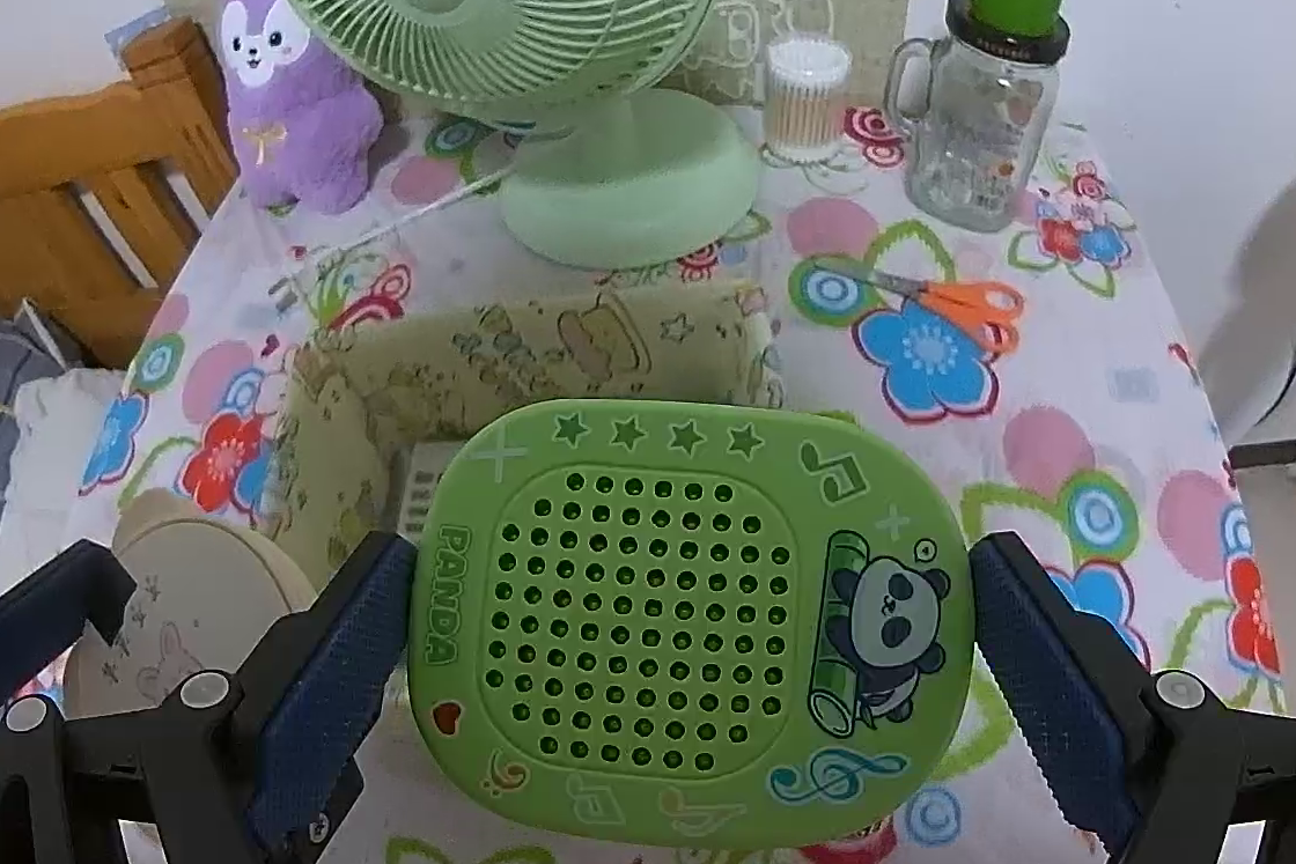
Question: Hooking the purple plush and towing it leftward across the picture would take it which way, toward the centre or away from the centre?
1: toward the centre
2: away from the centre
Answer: 2

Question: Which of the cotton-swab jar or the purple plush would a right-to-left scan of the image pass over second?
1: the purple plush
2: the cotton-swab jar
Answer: 1

